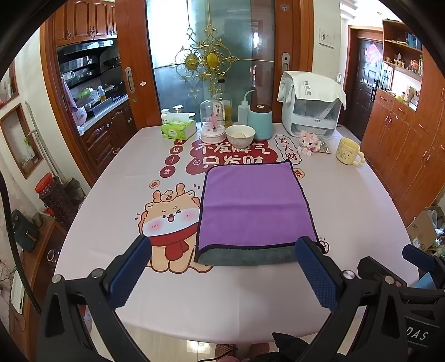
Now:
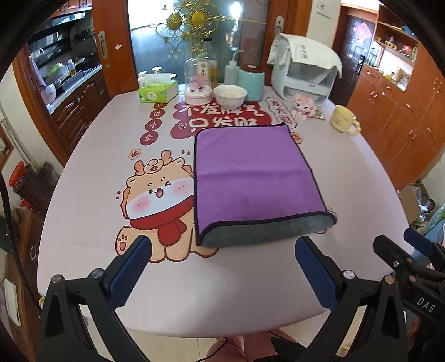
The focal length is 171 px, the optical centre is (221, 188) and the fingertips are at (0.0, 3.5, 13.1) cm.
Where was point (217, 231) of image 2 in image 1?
[212, 252]
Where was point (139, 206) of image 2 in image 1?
[153, 227]
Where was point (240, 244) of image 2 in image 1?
[231, 265]
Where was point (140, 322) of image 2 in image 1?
[136, 320]
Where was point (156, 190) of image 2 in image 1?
[168, 216]
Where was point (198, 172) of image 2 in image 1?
[204, 203]
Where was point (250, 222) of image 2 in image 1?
[242, 247]
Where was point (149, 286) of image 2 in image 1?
[151, 291]
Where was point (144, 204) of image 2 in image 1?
[157, 226]
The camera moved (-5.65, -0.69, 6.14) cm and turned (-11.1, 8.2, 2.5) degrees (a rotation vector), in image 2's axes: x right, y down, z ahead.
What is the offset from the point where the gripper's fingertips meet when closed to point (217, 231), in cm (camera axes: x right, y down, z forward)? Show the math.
Same point in image 1: (212, 252)
Lens distortion: small
Without the rotation = (212, 252) rotated by (11.1, -8.2, -2.5) degrees = (190, 218)
Parallax in x = 190 - 217 = -27 px
Pixels from centre = 190 - 221 = -31 px
Depth = (focal length · move right - pixels from centre · move ahead) / parallax = (171 · (-5.65) - (-31) · 6.14) / (-27) = (-966.15 - (-190.34)) / (-27) = -775.81 / (-27) = 28.7 cm
Right of the camera = (x - centre x) · depth / focal length = (217 - 221) · 28.7 / 171 = -0.7 cm
Down from the camera = (y - centre y) · depth / focal length = (231 - 188) · 28.7 / 171 = 7.2 cm
From the fingertips = (right, down, depth) - fingertips = (-0.7, 7.2, 28.7) - (0.0, 3.5, 13.1) = (-0.7, 3.7, 15.6) cm
Would closing now pinch that exact spot? no
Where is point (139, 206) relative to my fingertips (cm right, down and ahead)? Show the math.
Same point in image 1: (153, 227)
Lens distortion: too large to triangulate
Depth ≈ 32.8 cm
Right of the camera ≈ -17.1 cm
Down from the camera ≈ 3.7 cm
From the fingertips = (right, down, depth) - fingertips = (-17.1, 3.7, 32.8) - (0.0, 3.5, 13.1) = (-17.1, 0.2, 19.7) cm
Would closing now pinch that exact spot? no
